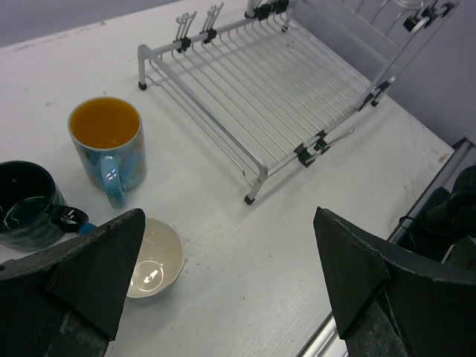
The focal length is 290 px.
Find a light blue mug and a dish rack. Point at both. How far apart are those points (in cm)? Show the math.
Light blue mug: at (105, 126), depth ≈ 38.4 cm
Dish rack: at (263, 87), depth ≈ 61.3 cm
Gap in the image plane ≈ 25.9 cm
Depth gap = 61.3 - 38.4 = 22.9 cm
Total distance = √(gap in the image plane² + depth gap²) = √(25.9² + 22.9²) = 34.6 cm
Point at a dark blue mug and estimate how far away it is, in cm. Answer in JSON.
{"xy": [27, 186], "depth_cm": 36.0}
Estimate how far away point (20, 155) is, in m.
0.423
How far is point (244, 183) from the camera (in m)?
0.486
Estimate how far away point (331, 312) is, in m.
0.411
